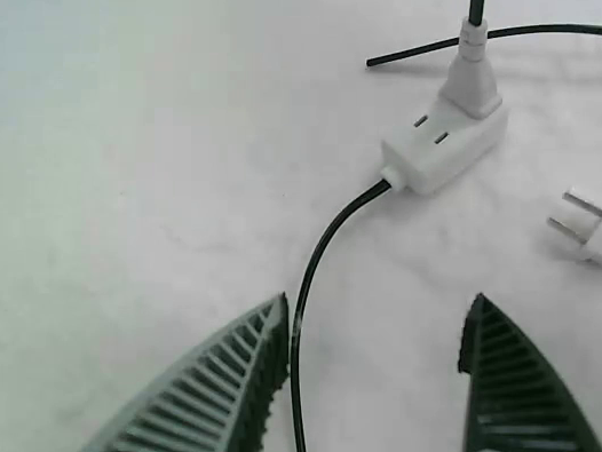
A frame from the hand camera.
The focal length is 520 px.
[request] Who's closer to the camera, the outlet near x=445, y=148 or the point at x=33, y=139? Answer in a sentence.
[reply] Pretty sure it's the outlet near x=445, y=148.
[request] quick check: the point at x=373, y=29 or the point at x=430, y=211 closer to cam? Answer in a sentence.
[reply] The point at x=430, y=211 is closer.
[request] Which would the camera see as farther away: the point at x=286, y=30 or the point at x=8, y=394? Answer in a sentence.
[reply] The point at x=286, y=30 is further.
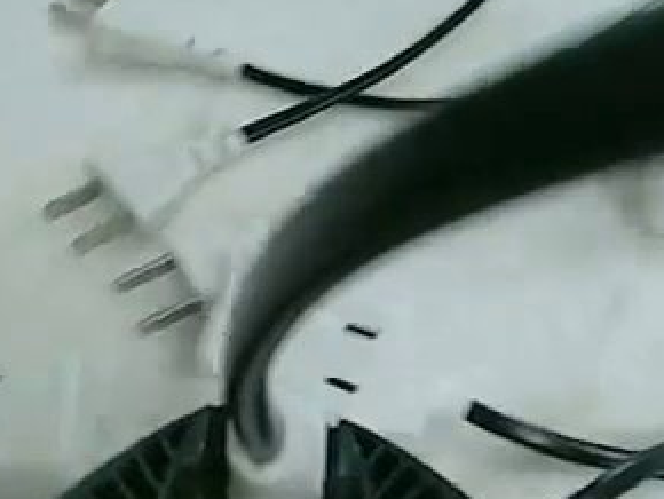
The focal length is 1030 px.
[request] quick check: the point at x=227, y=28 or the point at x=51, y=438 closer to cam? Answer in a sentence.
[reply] The point at x=51, y=438 is closer.
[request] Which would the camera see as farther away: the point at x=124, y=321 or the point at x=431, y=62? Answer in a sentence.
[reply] The point at x=431, y=62 is further.
